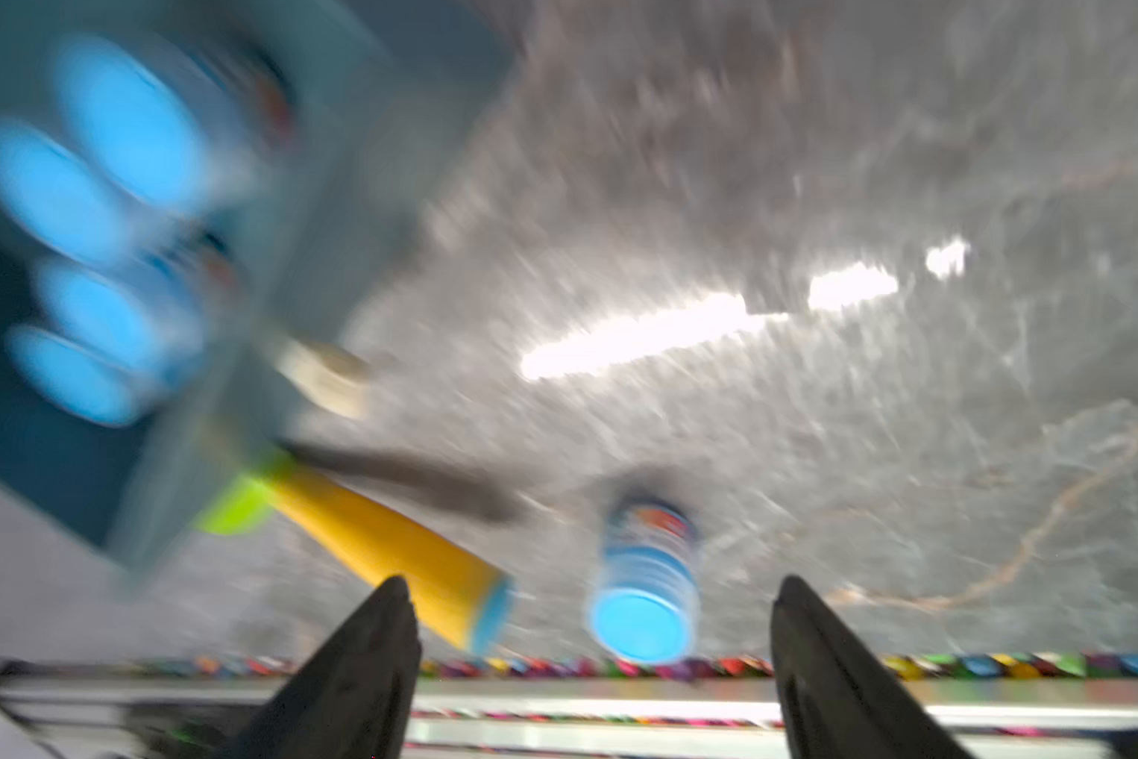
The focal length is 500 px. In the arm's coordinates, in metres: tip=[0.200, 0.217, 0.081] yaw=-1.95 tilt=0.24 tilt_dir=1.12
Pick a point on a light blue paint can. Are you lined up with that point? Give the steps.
Light blue paint can: pixel (646, 595)
Where the gripper would land: (643, 395)
Gap right in the picture ≈ 0.008 m
Gap up in the picture ≈ -0.044 m
Picture right, in the arm's axes = (cos(yaw), sin(yaw)) = (cos(-1.95), sin(-1.95)) = (-0.370, -0.929)
Picture up, in the arm's axes = (-sin(yaw), cos(yaw)) = (0.929, -0.370)
Move = gap right * picture right + gap up * picture up = 0.008 * (-0.370, -0.929) + (-0.044) * (0.929, -0.370) = (-0.044, 0.009) m
Goal = tip + move = (0.200, 0.217) + (-0.044, 0.009) = (0.156, 0.226) m
Distance to move = sqrt((-0.044)^2 + 0.009^2) = 0.045 m
Lined up (within 0.02 m)? 0.045 >= 0.02, so no
